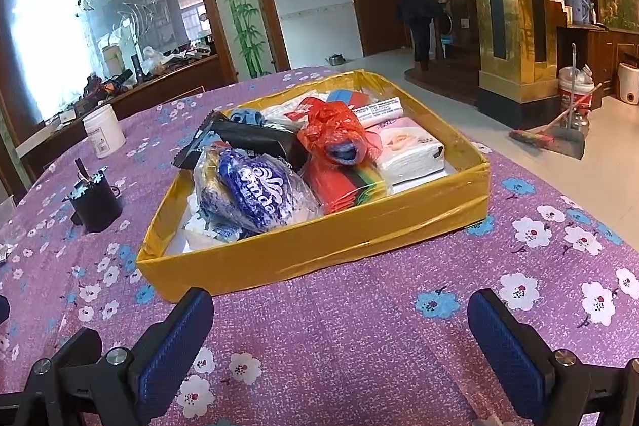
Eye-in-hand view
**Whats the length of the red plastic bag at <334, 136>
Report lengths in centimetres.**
Approximately 6.4 centimetres

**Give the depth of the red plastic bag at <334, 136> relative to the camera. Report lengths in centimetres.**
Approximately 23.2 centimetres

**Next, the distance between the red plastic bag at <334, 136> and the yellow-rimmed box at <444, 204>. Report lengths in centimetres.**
Approximately 9.9 centimetres

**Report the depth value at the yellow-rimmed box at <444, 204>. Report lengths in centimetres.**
Approximately 17.8 centimetres

